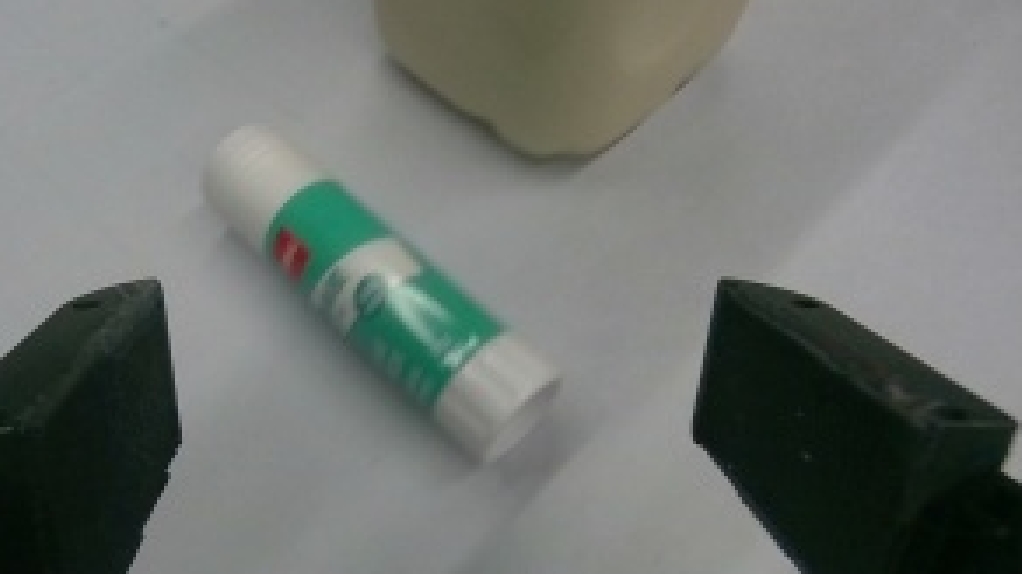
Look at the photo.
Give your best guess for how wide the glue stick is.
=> 2.4 centimeters.
